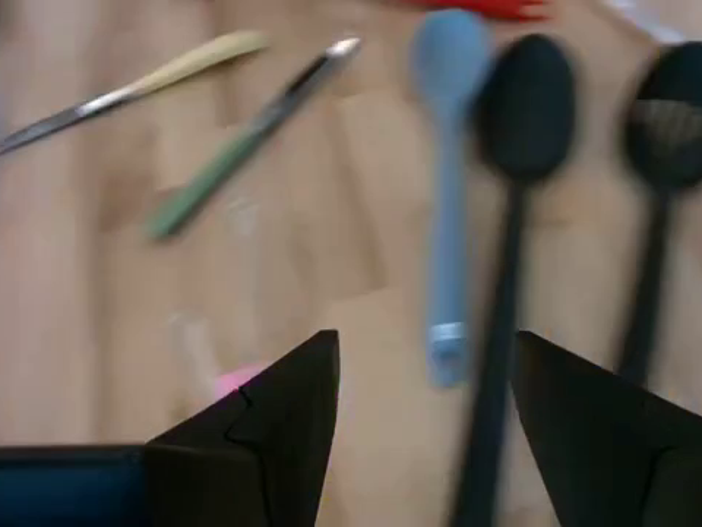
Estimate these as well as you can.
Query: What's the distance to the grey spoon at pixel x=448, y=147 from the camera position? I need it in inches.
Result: 12.0 inches from the camera.
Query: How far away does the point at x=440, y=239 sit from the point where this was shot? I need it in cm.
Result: The depth is 27.9 centimeters.
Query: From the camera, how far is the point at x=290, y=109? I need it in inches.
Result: The camera is 13.7 inches from the point at x=290, y=109.
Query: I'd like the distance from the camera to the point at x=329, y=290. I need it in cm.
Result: It's 28.1 centimeters away.
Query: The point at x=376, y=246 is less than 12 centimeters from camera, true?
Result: No.
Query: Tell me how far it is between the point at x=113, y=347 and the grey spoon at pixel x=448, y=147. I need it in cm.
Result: They're about 23.7 centimeters apart.
